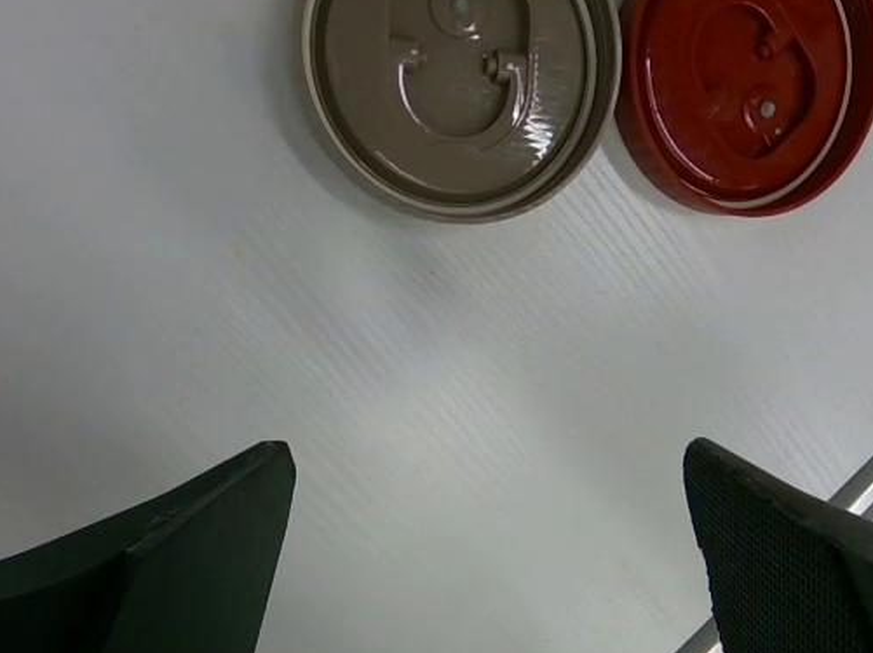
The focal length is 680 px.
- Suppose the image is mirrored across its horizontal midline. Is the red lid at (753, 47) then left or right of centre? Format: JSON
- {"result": "right"}
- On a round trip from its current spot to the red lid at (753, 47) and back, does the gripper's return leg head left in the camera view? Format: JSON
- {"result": "yes"}
